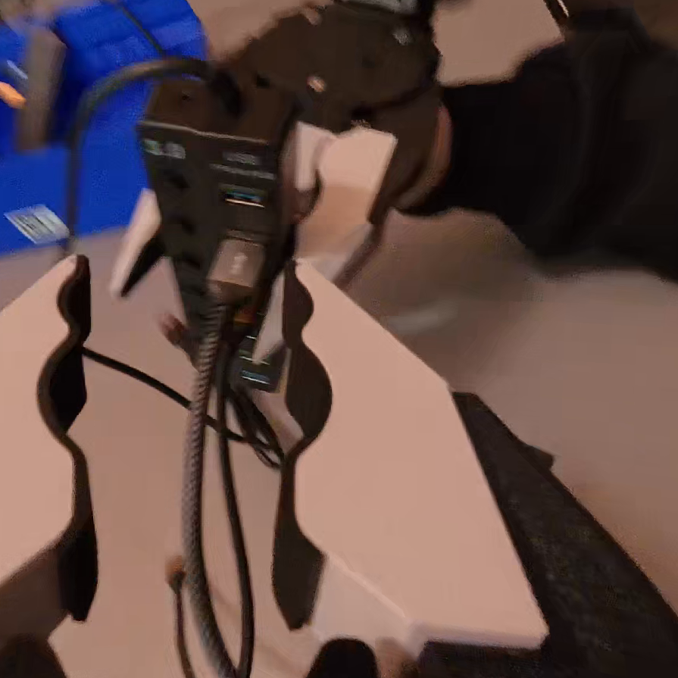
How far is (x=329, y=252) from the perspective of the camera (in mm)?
221

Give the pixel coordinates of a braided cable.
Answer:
(198, 451)

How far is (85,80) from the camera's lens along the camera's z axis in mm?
571

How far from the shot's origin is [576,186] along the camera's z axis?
342mm

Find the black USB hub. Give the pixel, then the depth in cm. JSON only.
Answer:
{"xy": [210, 168], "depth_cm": 17.8}

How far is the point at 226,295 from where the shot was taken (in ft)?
0.64

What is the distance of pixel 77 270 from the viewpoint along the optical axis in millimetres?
118

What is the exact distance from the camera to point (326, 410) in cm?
9.5

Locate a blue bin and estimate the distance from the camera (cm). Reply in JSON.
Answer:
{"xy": [29, 168], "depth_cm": 41.8}

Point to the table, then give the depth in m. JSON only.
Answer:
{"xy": [604, 467], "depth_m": 0.351}

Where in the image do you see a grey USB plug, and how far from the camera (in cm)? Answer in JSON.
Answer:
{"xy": [238, 263], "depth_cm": 19.6}

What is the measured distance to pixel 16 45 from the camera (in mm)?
534

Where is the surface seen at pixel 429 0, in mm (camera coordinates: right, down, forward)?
(32, -141, 267)

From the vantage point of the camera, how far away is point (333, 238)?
22.3cm
